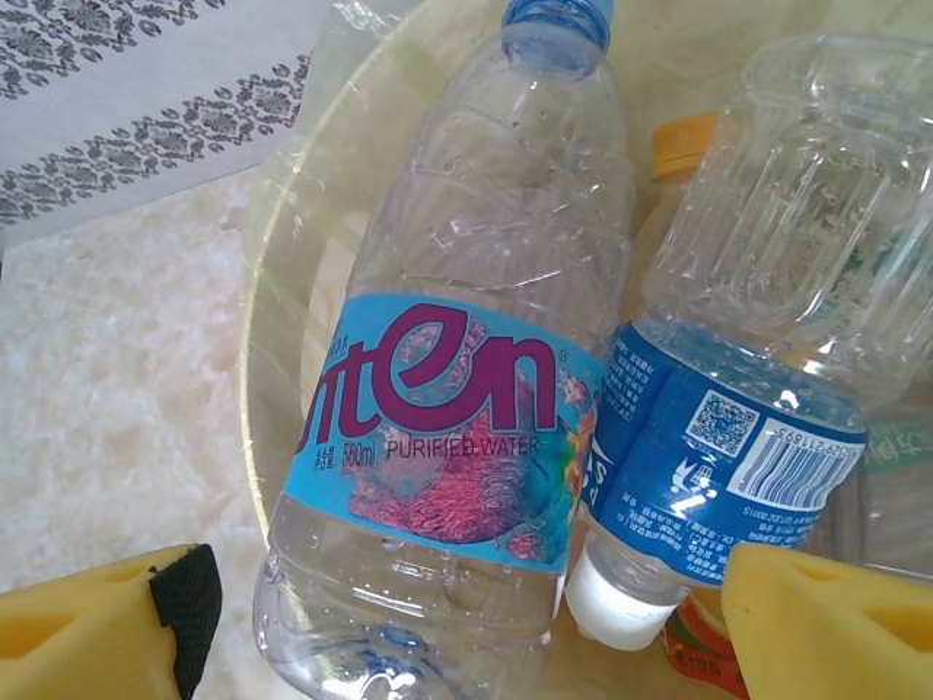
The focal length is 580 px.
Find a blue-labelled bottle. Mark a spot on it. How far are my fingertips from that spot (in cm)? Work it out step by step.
Where the fingertips would meet: at (470, 572), depth ≈ 9.3 cm
Blue-labelled bottle: at (413, 572), depth ≈ 11.0 cm
Ahead = object depth - fingertip depth = 11.0 - 9.3 = 1.7 cm
Right of the fingertips ≈ -1.1 cm
Down from the fingertips ≈ 0.6 cm
Straight-line distance = √(ahead² + right² + down²) = √(1.7² + (-1.1)² + 0.6²) = 2.1 cm
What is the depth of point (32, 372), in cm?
65.6
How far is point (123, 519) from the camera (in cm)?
56.8
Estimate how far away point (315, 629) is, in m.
0.115
